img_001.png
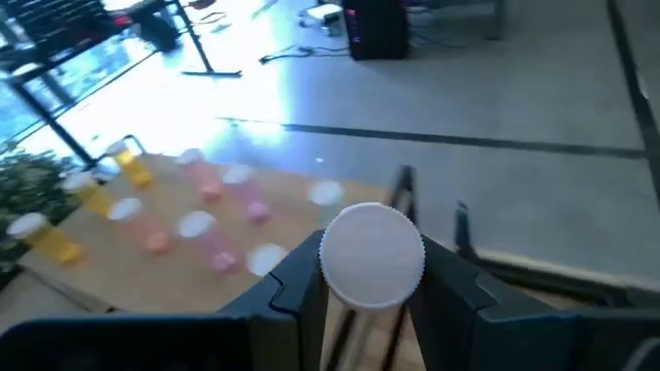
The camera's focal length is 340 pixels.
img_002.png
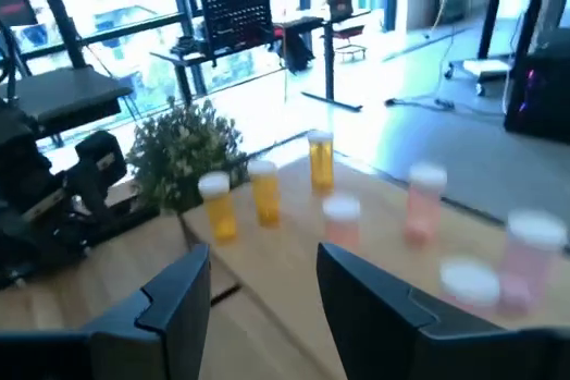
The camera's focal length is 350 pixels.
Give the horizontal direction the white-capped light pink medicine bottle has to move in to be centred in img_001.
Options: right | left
right
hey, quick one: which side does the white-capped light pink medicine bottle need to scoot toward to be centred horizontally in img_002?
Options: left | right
left
